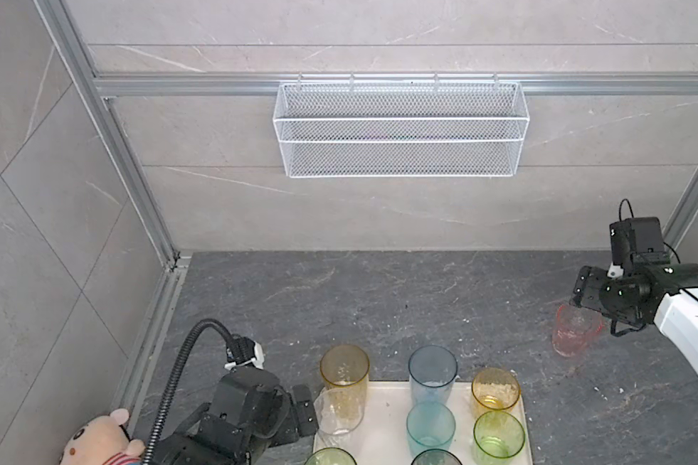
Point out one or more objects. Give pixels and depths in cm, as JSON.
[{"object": "teal plastic cup", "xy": [429, 424], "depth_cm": 91.7}, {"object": "short amber plastic cup", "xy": [494, 390], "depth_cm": 97.1}, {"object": "short green plastic cup", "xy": [496, 435], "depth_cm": 91.9}, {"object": "tall amber plastic cup", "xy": [340, 362], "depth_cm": 87.4}, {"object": "blue plastic cup", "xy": [434, 366], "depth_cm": 90.3}, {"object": "pink boy plush doll", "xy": [86, 461], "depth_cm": 84.1}]
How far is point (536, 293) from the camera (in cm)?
116.5
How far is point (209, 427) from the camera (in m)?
0.552
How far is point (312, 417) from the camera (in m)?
0.689
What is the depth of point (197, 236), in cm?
124.0
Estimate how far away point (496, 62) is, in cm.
92.6
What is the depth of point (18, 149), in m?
0.781
